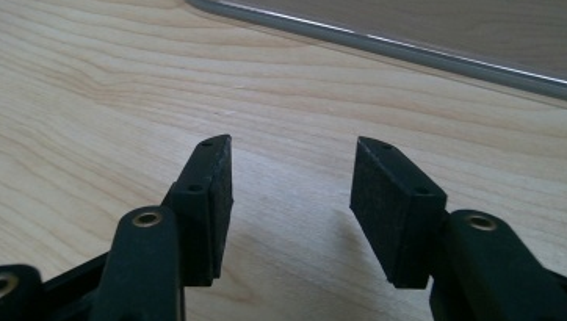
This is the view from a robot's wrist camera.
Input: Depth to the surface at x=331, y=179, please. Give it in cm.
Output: roughly 12.6 cm
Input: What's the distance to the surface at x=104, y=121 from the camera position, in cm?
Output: roughly 14.4 cm
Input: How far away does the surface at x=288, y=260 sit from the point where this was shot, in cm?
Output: roughly 11.1 cm
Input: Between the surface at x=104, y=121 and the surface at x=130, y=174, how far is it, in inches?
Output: roughly 1.3 in
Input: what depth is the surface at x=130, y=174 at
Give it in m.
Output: roughly 0.129 m
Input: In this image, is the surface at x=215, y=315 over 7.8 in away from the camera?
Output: no
